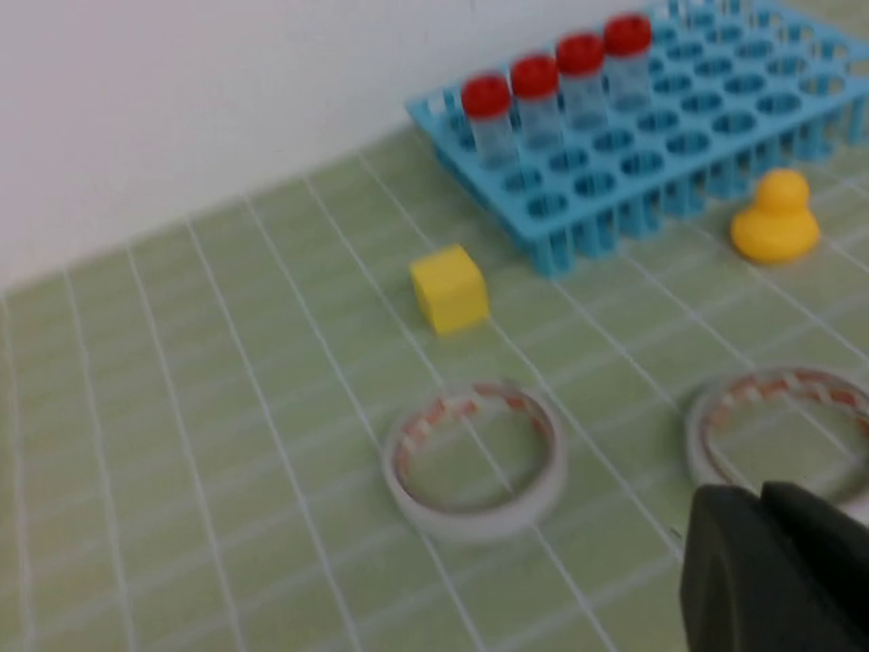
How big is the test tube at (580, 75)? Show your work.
Physical size ≈ 6.4 cm
Edges: (578, 34), (583, 128)
Size in pixels = sqrt((583 - 578)^2 + (128 - 34)^2) = 94 px
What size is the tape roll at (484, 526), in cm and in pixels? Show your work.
Physical size ≈ 9.5 cm
Edges: (398, 506), (557, 420)
Size in pixels = sqrt((557 - 398)^2 + (506 - 420)^2) = 181 px
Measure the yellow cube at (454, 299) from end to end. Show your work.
Physical size ≈ 5.1 cm
Edges: (436, 253), (465, 327)
Size in pixels = sqrt((465 - 436)^2 + (327 - 253)^2) = 79 px
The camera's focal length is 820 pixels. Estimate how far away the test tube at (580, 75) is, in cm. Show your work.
Depth = focal length * physical size / size in pixels = 820 * 6.4 / 94 = 55.8 cm
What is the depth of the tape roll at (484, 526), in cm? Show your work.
Depth = focal length * physical size / size in pixels = 820 * 9.5 / 181 = 43.0 cm
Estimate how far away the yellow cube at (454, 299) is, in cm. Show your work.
Depth = focal length * physical size / size in pixels = 820 * 5.1 / 79 = 52.9 cm
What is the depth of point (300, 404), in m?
0.518
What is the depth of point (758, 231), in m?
0.513
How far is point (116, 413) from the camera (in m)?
0.549
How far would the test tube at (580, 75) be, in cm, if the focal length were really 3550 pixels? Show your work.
Depth = focal length * physical size / size in pixels = 3550 * 6.4 / 94 = 241.7 cm
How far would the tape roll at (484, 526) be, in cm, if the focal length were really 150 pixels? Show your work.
Depth = focal length * physical size / size in pixels = 150 * 9.5 / 181 = 7.9 cm
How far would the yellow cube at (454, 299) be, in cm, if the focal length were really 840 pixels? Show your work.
Depth = focal length * physical size / size in pixels = 840 * 5.1 / 79 = 54.2 cm
